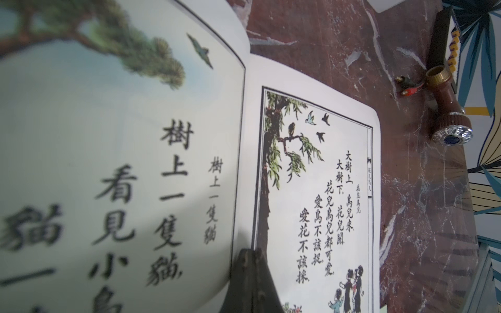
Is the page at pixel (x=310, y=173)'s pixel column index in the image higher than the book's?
yes
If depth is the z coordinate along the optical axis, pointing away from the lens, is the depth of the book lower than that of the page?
yes
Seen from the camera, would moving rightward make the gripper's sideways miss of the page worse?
no
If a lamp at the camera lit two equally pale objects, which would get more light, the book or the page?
the book
